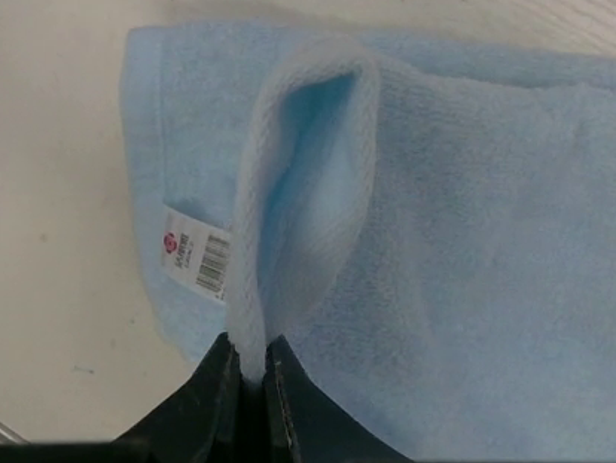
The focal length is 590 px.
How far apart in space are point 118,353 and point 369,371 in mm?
160

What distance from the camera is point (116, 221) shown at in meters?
0.286

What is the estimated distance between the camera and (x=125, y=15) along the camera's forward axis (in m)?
0.255

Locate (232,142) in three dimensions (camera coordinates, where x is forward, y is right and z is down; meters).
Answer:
(0.236, -0.030, -0.035)

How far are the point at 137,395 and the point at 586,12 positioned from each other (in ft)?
0.901

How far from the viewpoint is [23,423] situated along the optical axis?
1.161 ft

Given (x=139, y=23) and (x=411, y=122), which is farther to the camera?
(x=139, y=23)

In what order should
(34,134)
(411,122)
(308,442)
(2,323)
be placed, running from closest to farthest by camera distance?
(308,442) → (411,122) → (34,134) → (2,323)

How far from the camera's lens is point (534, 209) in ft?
0.651

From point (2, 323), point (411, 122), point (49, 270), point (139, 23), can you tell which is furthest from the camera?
point (2, 323)

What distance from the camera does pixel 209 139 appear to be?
0.242 metres

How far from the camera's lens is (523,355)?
0.692 feet

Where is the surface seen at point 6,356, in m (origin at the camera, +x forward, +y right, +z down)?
(0.339, -0.185, 0.076)

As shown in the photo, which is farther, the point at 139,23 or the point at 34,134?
the point at 34,134

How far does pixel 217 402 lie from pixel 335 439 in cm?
2.3

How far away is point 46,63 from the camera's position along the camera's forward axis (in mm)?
272

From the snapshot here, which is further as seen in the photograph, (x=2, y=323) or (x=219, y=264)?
(x=2, y=323)

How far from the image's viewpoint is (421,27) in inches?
8.90

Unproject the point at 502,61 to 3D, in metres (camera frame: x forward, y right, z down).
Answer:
(0.207, 0.065, -0.057)

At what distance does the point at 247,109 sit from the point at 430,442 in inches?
5.90

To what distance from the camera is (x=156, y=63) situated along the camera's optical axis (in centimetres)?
24.5

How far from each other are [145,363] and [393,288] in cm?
16.5

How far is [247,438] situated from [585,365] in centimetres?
14.4
